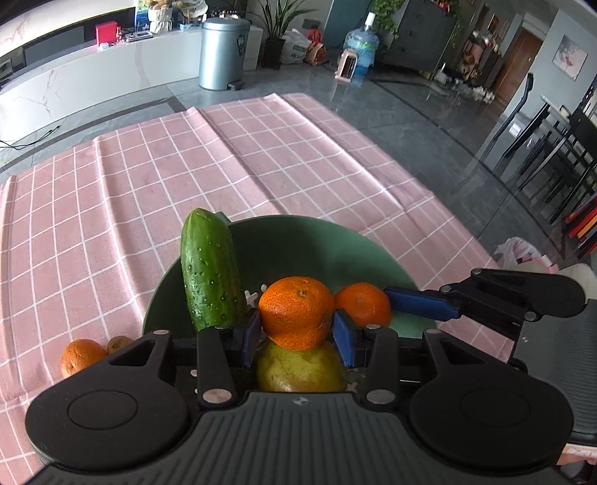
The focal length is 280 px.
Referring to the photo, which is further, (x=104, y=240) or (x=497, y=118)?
(x=497, y=118)

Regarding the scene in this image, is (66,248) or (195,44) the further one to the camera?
(195,44)

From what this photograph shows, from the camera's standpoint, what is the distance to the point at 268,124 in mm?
422

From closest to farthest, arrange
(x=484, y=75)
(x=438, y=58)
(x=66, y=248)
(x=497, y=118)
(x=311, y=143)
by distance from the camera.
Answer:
(x=66, y=248)
(x=311, y=143)
(x=438, y=58)
(x=497, y=118)
(x=484, y=75)

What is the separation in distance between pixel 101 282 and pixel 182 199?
5.17 inches

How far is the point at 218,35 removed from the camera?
1012 millimetres

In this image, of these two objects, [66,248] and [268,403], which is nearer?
[268,403]

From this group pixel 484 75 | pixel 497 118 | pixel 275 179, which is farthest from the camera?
pixel 484 75

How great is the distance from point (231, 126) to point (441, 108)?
2439mm

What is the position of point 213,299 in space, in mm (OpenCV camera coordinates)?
(-49, 28, 153)

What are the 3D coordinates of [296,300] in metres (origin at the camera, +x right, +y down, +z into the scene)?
(-0.002, 0.026, 0.140)

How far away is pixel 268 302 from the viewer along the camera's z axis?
0.144 meters

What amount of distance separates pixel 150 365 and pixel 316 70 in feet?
7.178

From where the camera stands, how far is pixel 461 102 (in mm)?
2572

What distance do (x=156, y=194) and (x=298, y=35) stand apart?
1967 mm

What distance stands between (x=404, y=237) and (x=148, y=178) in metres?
0.331

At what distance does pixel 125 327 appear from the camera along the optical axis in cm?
20.1

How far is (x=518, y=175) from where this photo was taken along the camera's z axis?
1.770 metres

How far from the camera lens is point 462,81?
3.274 m

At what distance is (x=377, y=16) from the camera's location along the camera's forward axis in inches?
66.67

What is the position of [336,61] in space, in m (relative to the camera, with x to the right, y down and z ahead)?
(0.314, -1.604, 1.978)

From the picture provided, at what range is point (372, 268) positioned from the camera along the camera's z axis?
217 mm

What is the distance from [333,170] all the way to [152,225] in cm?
25.3
